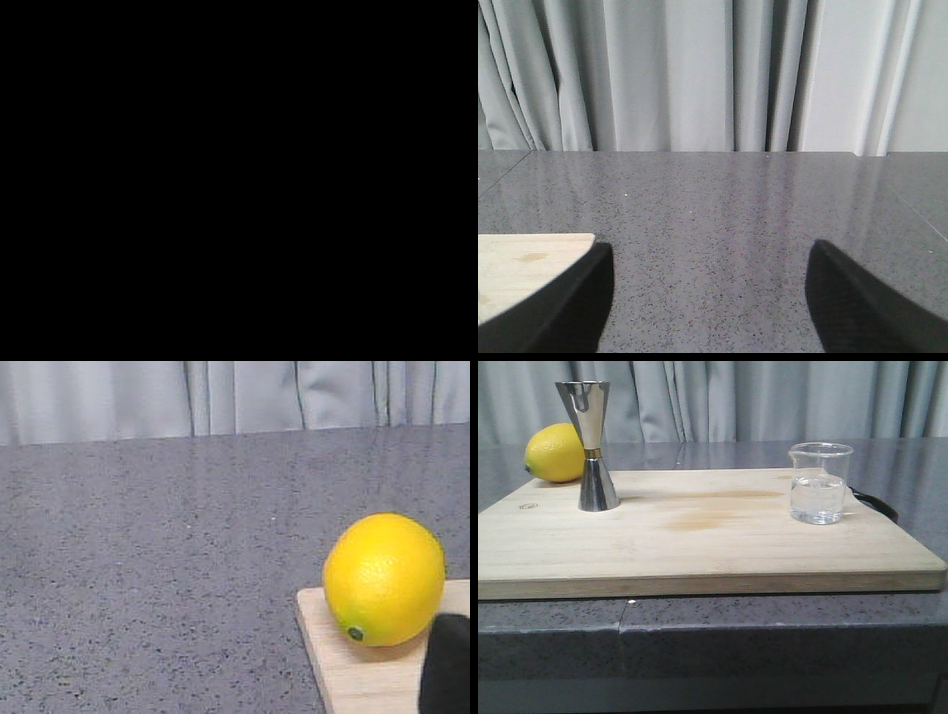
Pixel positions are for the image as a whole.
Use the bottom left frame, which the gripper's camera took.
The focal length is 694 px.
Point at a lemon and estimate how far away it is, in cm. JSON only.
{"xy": [385, 577], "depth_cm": 38.0}
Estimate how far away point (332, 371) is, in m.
0.746
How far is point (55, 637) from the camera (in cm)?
45.6
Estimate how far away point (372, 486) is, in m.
0.639
